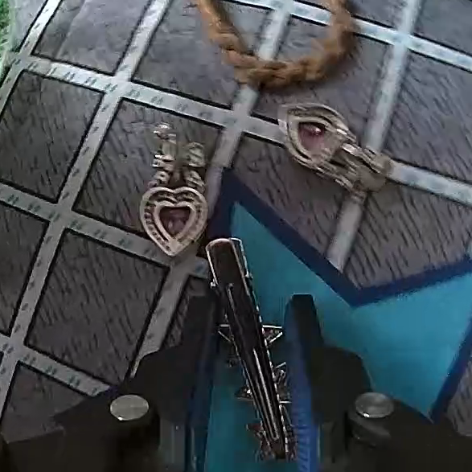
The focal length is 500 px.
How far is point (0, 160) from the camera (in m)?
0.145
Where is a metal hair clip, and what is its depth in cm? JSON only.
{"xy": [252, 342], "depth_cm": 11.7}
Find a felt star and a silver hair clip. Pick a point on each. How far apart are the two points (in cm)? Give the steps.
Felt star: pixel (413, 330), depth ≈ 12.7 cm
Silver hair clip: pixel (320, 138), depth ≈ 14.0 cm
Offset in the image plane ≈ 5.9 cm
Depth offset = 14.0 - 12.7 = 1.3 cm
Distance = √(offset in the image plane² + depth offset²) = √(5.9² + 1.3²) = 6.0 cm
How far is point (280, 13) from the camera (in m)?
0.152
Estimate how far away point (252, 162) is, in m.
0.141
